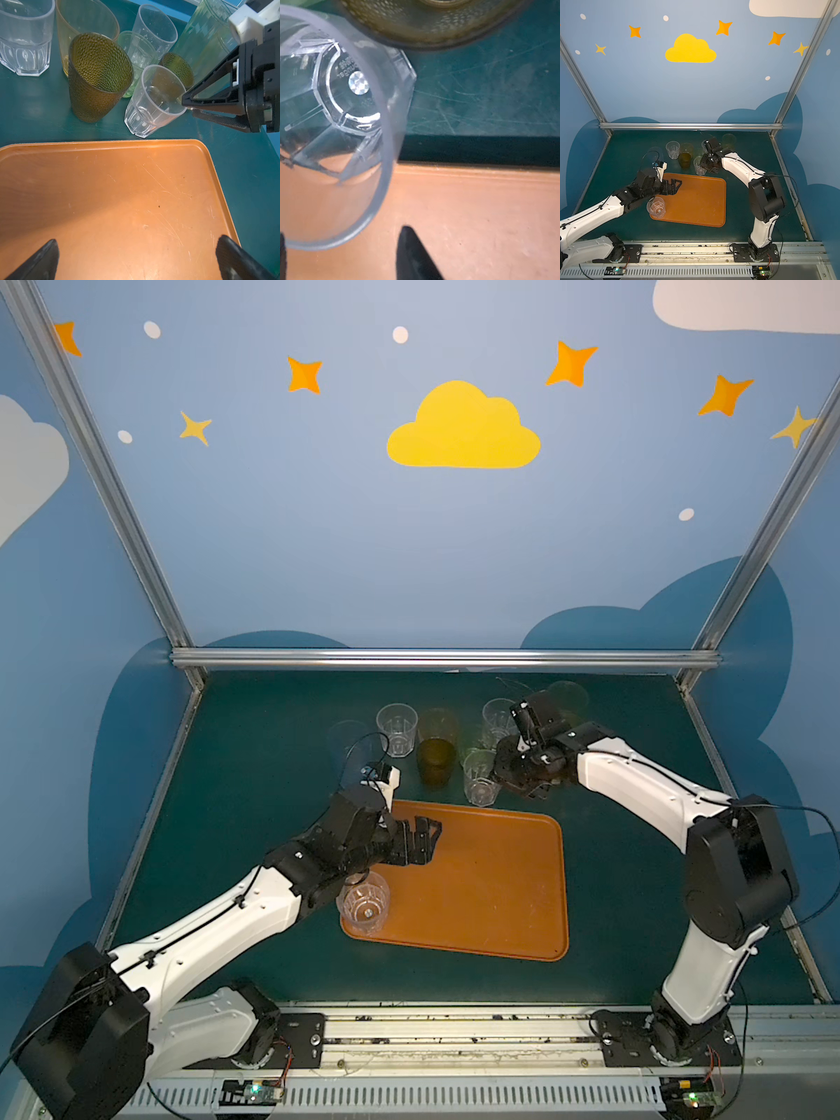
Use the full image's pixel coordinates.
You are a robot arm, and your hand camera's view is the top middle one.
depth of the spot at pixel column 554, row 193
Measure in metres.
0.183 metres
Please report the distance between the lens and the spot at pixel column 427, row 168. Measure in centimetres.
17.9 centimetres
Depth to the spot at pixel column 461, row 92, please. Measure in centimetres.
17.6 centimetres
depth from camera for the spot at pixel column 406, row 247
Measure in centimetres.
9.3 centimetres
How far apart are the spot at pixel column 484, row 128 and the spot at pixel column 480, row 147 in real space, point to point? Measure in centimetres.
1.0 centimetres
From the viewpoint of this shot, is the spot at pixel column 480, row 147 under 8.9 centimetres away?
No
